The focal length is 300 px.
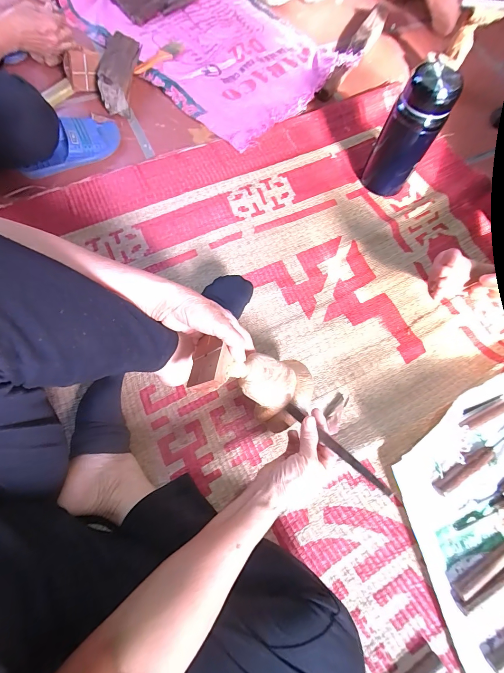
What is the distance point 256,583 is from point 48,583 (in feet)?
0.690

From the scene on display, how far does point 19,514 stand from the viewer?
0.284 meters

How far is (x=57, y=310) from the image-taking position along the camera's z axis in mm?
208

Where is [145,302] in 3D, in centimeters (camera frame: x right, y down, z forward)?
(-11.8, -3.8, 33.8)

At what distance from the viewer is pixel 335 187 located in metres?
0.672

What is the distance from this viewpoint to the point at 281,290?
0.582 metres

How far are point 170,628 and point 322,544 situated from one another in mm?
257

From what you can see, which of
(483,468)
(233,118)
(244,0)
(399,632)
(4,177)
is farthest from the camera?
(244,0)

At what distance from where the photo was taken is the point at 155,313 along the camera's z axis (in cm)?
35.6

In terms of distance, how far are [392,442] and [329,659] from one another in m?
0.286

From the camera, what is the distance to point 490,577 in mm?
424

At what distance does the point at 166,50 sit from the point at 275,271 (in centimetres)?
67.3

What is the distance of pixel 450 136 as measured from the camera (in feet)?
2.368

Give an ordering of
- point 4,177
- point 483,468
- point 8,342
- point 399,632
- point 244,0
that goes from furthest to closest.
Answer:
point 244,0 > point 4,177 > point 483,468 > point 399,632 > point 8,342

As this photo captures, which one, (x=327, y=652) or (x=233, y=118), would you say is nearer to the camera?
(x=327, y=652)

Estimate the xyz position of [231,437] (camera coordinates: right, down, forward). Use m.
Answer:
(-0.033, 0.163, 0.494)

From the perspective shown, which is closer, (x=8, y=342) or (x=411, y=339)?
(x=8, y=342)

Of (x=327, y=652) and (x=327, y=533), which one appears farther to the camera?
(x=327, y=533)

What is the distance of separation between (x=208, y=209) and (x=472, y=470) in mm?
657

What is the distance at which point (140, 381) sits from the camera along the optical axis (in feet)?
1.691

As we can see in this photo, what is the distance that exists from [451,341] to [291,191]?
43.7cm

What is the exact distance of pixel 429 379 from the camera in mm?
534

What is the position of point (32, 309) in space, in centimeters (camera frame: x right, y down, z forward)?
(-13.7, -1.7, 19.0)
